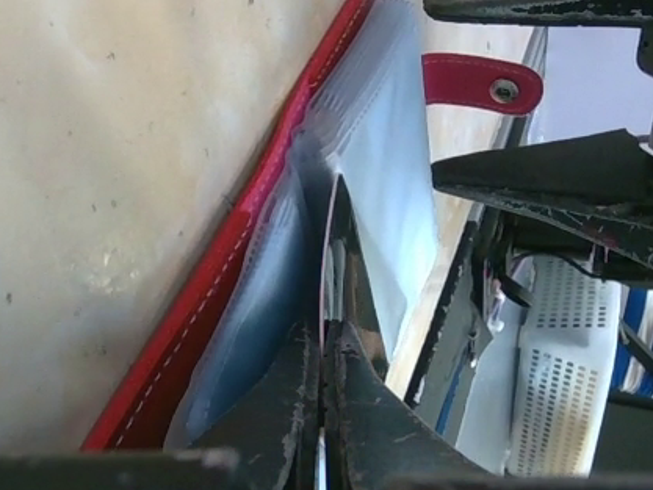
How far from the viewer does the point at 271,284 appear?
0.438 ft

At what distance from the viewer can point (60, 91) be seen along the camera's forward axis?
8.9cm

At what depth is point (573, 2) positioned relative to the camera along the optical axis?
17.6 cm

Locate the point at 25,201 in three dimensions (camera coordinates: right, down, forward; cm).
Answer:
(-3.8, -0.6, 8.6)

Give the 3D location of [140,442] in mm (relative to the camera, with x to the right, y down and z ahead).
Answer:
(-30, 32, 108)

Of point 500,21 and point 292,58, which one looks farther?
point 500,21

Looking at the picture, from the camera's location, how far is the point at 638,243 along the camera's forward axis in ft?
0.68

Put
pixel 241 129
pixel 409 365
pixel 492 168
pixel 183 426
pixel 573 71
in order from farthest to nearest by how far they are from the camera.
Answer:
pixel 573 71 > pixel 409 365 > pixel 492 168 > pixel 241 129 > pixel 183 426

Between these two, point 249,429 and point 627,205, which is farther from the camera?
point 627,205

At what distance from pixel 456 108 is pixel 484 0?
0.492 ft

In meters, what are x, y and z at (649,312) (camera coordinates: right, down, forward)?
(0.774, 0.162, 1.623)

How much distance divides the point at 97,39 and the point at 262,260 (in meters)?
0.05

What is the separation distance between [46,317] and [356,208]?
0.08 meters

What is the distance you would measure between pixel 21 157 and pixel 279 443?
0.05 meters

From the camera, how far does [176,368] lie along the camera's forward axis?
0.377 ft

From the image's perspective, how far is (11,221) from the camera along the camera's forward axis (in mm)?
84

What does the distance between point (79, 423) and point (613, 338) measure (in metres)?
0.77

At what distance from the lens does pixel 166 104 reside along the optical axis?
0.11 meters

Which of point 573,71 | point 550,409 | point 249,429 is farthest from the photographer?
point 550,409

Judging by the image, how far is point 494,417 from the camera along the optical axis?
0.69 metres

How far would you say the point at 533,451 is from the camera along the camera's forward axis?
928 mm

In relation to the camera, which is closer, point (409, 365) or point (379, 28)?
point (379, 28)

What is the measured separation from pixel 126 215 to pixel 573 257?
1.460 feet
